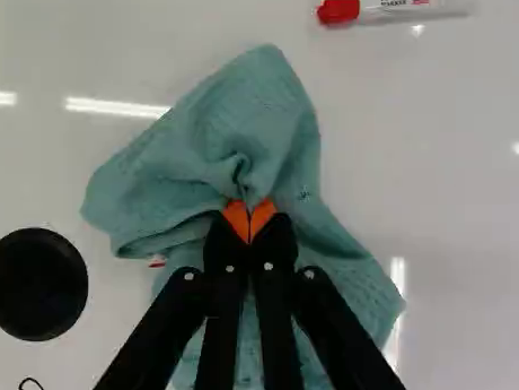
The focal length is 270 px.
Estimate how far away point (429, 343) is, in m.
0.209
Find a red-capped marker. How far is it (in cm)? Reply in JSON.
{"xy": [335, 11], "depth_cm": 20.4}
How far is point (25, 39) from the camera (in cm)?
22.0
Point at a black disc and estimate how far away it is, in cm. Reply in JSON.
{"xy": [35, 280], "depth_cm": 21.4}
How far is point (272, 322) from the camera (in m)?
0.103
